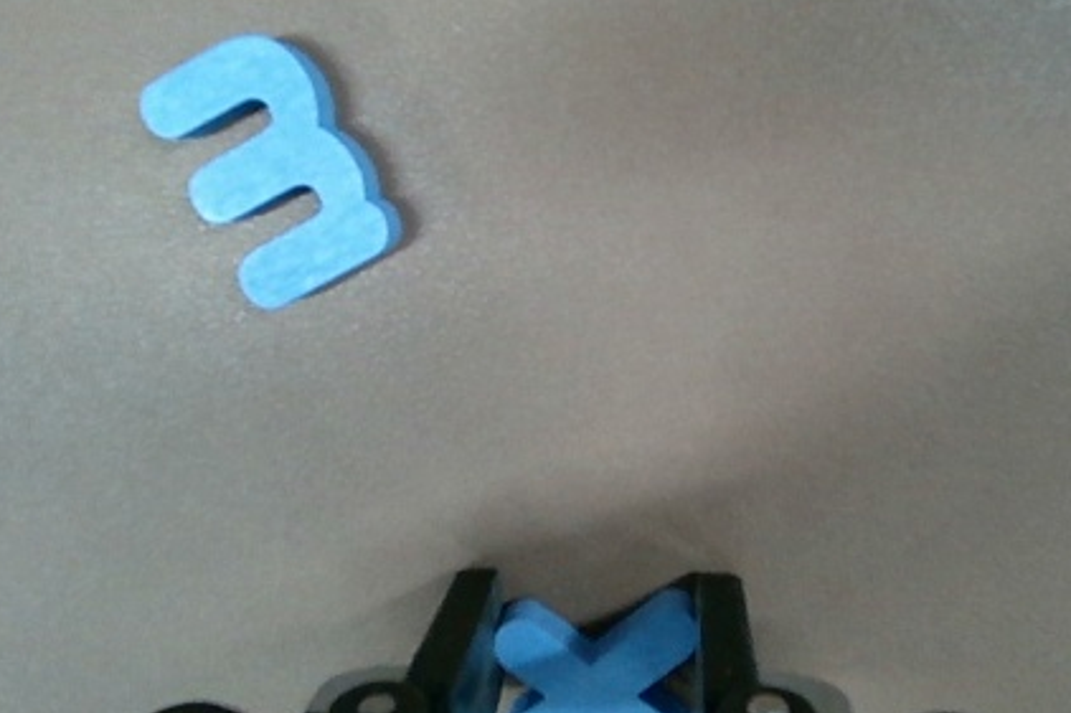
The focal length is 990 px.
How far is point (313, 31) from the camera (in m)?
0.143
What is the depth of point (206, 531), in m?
0.156
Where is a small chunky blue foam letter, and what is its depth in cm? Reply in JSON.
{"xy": [298, 156], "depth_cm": 14.0}
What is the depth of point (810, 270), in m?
0.147
